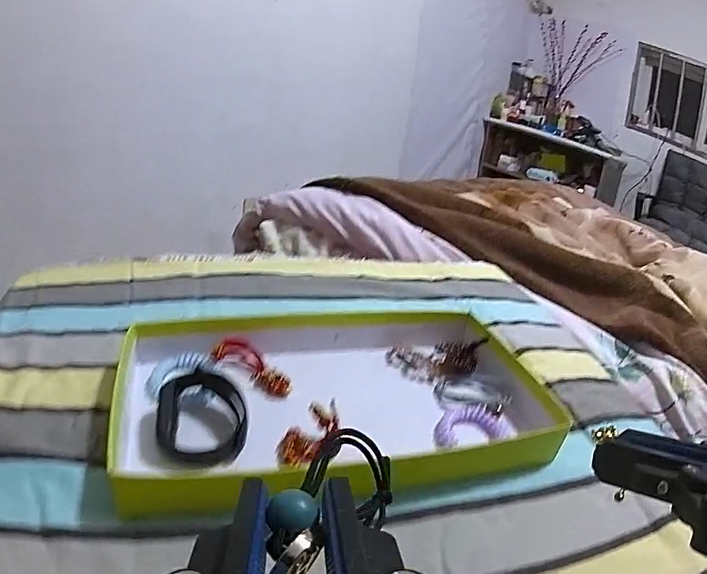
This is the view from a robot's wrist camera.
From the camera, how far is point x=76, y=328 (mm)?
349mm
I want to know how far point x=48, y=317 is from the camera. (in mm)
356mm
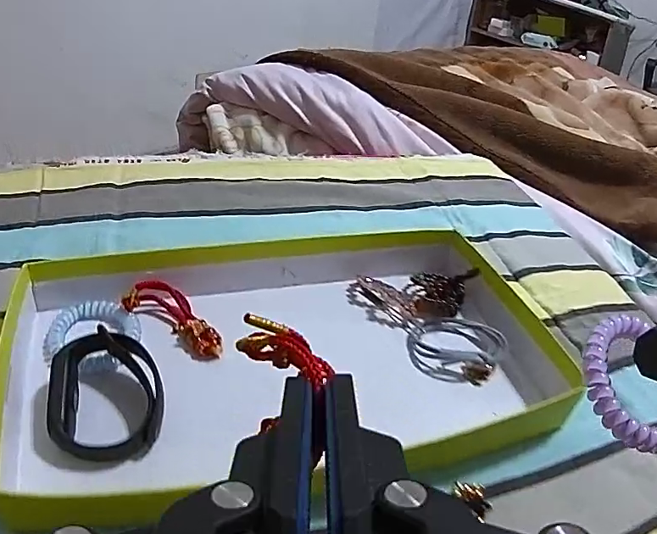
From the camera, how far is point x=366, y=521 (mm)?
73mm
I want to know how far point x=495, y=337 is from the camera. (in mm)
298mm
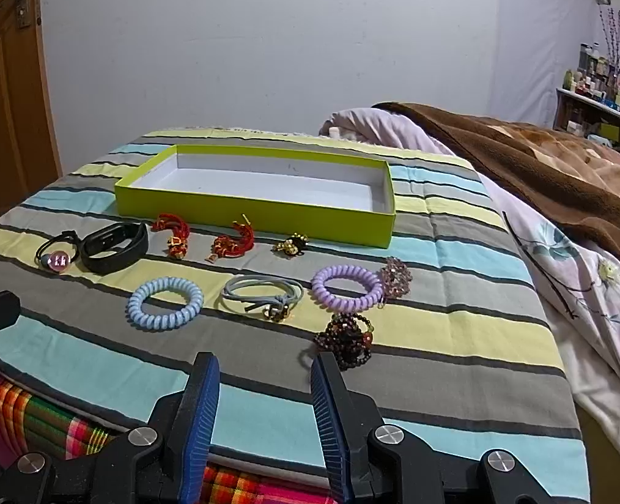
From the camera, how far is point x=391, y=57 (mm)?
1496mm
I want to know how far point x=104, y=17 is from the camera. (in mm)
1066mm
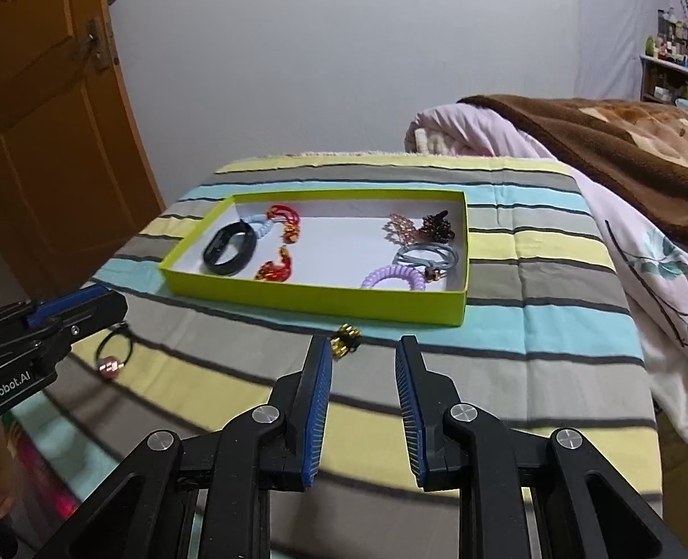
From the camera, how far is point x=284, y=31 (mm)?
1072mm
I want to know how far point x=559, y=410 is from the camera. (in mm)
173mm
